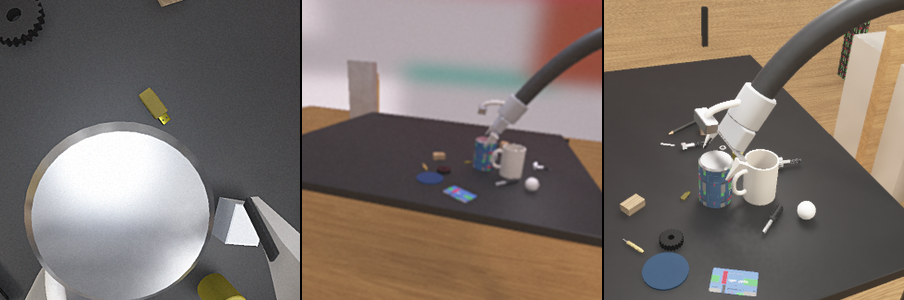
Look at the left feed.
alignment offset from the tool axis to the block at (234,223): Right: 0.088 meters and down: 0.071 meters.
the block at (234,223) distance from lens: 0.170 meters.
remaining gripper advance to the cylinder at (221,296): 0.008 meters.
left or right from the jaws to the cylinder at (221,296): Right.
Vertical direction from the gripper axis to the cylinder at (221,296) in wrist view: Down.
